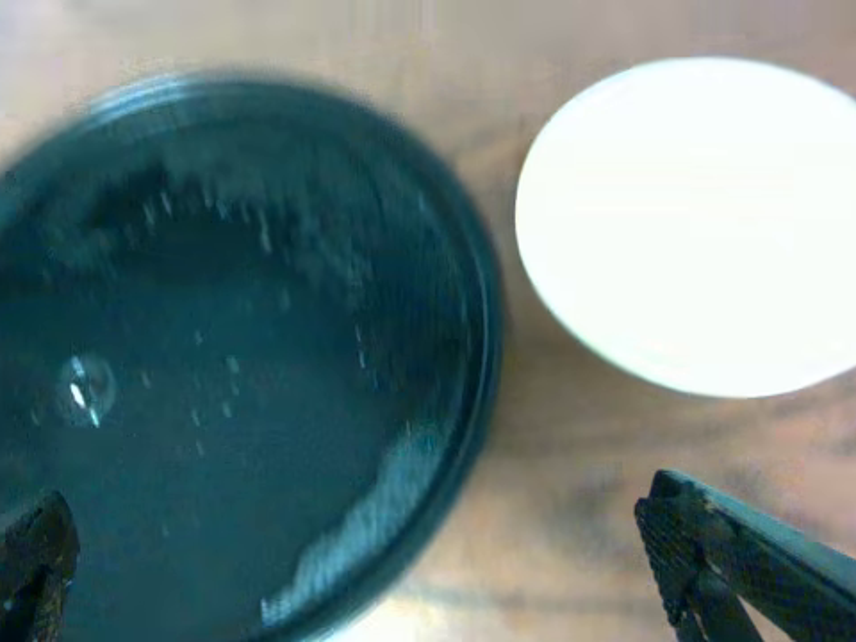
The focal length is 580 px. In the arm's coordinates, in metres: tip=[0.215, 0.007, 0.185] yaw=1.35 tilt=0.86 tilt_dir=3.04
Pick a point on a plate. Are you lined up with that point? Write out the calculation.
Plate: pixel (714, 225)
Going straight down, the gripper lands at: (400, 561)
Gap right in the image ≈ 0.177 m
Gap up in the image ≈ 0.169 m
Image right, in the arm's axes = (cos(yaw), sin(yaw)) = (cos(1.35), sin(1.35)) = (0.219, 0.976)
Image up, in the arm's axes = (-sin(yaw), cos(yaw)) = (-0.976, 0.219)
Move = gap right × image right + gap up × image up = 0.177 × (0.219, 0.976) + 0.169 × (-0.976, 0.219) = (-0.126, 0.210) m
Goal = tip + move = (0.215, 0.007) + (-0.126, 0.210) = (0.089, 0.217) m
Distance to move = √((-0.126)² + 0.210²) = 0.245 m
Lined up (within 0.02 m)? 0.245 ≥ 0.02, so no
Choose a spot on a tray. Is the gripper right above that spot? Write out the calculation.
Tray: pixel (188, 321)
Going straight down, the gripper lands at: (400, 561)
Gap right in the image ≈ -0.119 m
Gap up in the image ≈ 0.130 m
Image right, in the arm's axes = (cos(yaw), sin(yaw)) = (cos(1.35), sin(1.35)) = (0.219, 0.976)
Image up, in the arm's axes = (-sin(yaw), cos(yaw)) = (-0.976, 0.219)
Move = gap right × image right + gap up × image up = -0.119 × (0.219, 0.976) + 0.130 × (-0.976, 0.219) = (-0.153, -0.088) m
Goal = tip + move = (0.215, 0.007) + (-0.153, -0.088) = (0.062, -0.081) m
Distance to move = √((-0.153)² + (-0.088)²) = 0.177 m
Lined up (within 0.02 m)? 0.177 ≥ 0.02, so no
